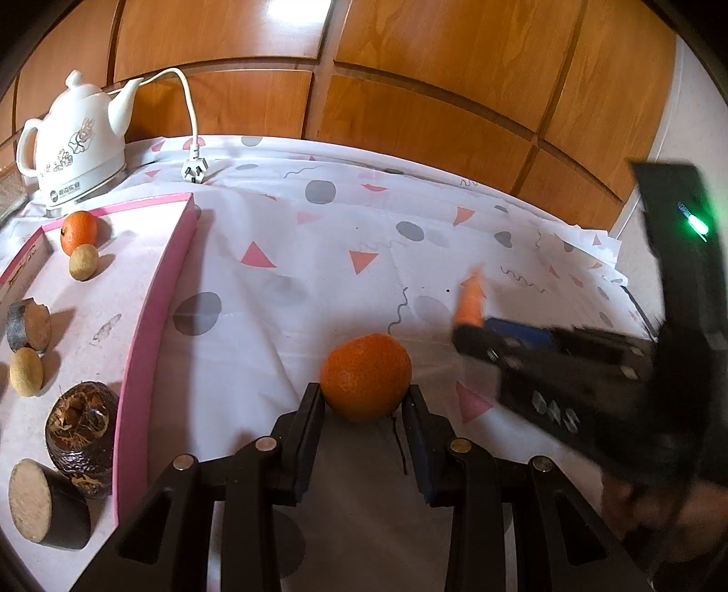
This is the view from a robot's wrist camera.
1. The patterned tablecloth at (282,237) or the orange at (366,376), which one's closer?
the orange
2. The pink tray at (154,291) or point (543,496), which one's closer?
point (543,496)
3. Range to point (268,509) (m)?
0.054 meters
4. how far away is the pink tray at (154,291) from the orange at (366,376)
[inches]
4.3 inches
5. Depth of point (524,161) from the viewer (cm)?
39.0 centimeters
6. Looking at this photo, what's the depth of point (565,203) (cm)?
44.7 centimeters
